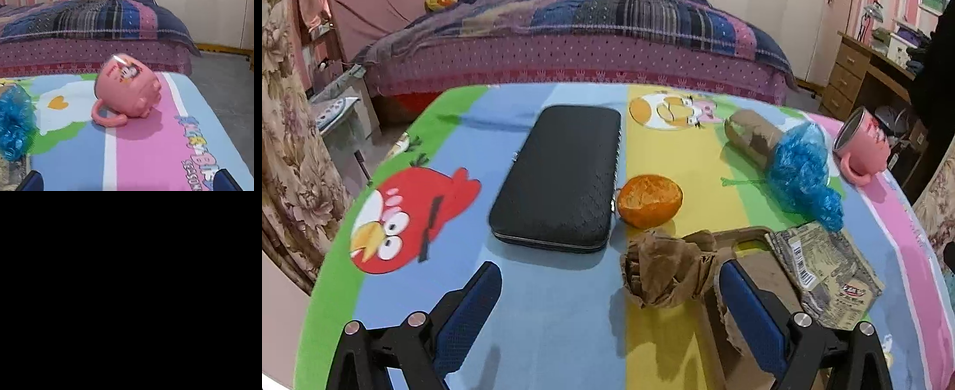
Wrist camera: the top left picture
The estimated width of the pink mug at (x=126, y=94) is 3.4 in.
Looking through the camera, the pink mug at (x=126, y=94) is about 10.2 in away.
